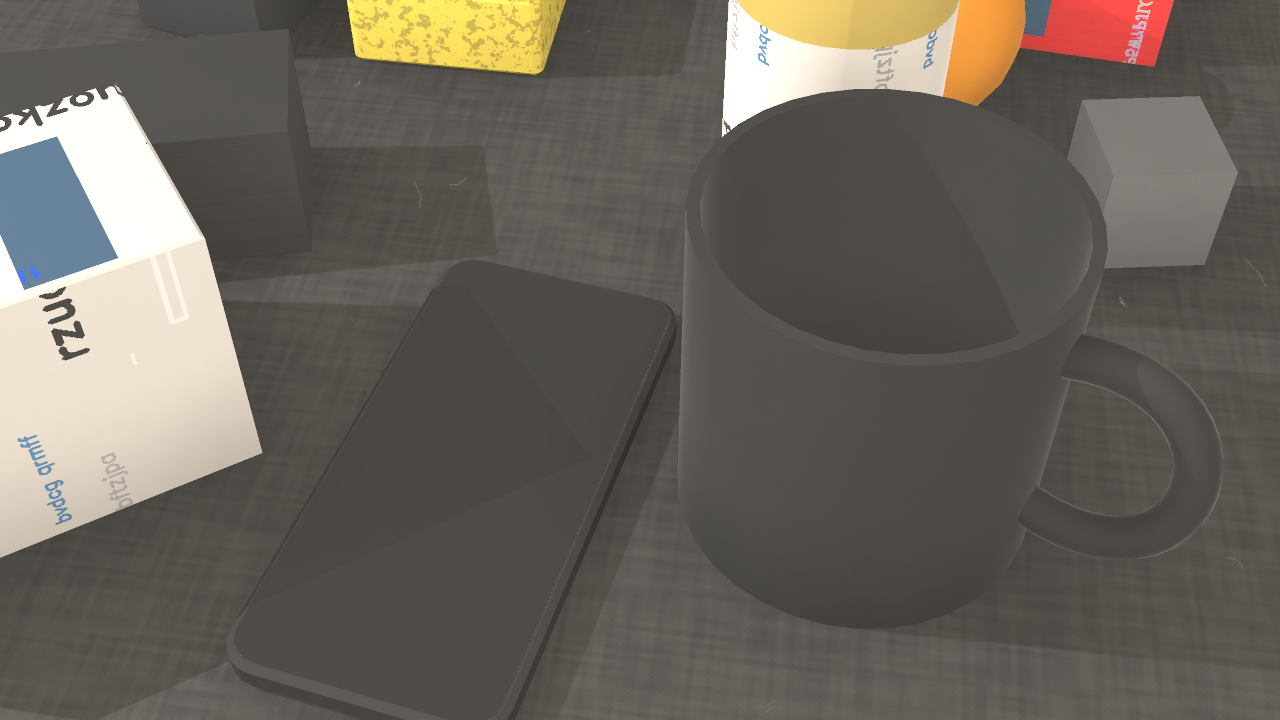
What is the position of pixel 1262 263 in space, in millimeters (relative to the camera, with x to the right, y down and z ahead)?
(179, -28, 445)

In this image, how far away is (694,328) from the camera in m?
0.33

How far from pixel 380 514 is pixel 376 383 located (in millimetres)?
45

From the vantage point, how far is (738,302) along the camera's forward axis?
1.005 feet

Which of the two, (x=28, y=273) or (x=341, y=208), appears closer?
(x=28, y=273)

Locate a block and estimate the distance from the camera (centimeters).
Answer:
[1154,177], 42.0 centimeters

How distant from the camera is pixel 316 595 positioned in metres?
0.35

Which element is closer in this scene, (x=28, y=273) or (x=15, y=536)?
(x=28, y=273)

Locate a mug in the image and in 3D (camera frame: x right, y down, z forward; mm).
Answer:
[893,438], at (51, 16, 310)

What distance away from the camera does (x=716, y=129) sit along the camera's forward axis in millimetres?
487

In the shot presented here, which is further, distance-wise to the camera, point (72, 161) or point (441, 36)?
point (441, 36)

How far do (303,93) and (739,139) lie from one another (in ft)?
0.68

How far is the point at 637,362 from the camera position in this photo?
1.332 ft

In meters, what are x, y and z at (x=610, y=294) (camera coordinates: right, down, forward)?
(-0.008, -0.018, 0.424)

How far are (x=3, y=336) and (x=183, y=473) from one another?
0.220 feet

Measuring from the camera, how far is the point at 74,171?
0.36m

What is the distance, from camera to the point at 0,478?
1.165 ft

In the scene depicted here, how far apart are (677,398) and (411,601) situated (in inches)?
3.71

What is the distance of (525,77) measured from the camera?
0.51 m
